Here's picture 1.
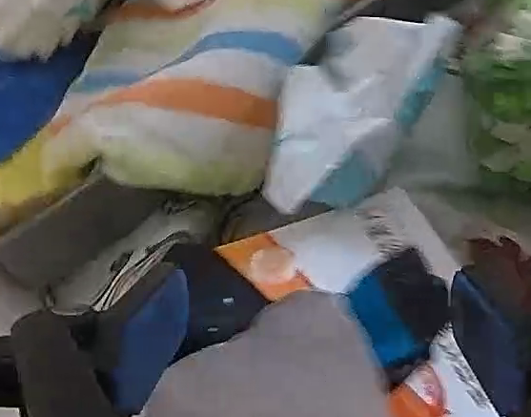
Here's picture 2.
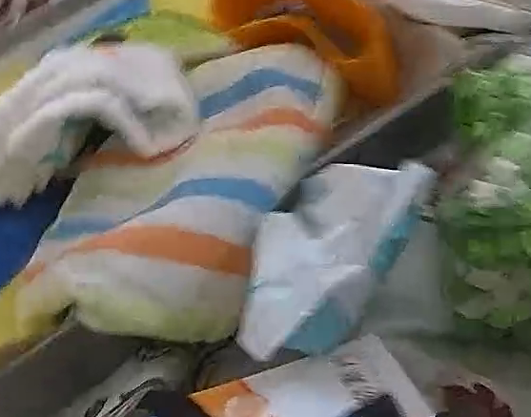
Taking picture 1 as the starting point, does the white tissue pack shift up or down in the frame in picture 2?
Down
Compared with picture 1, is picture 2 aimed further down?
No
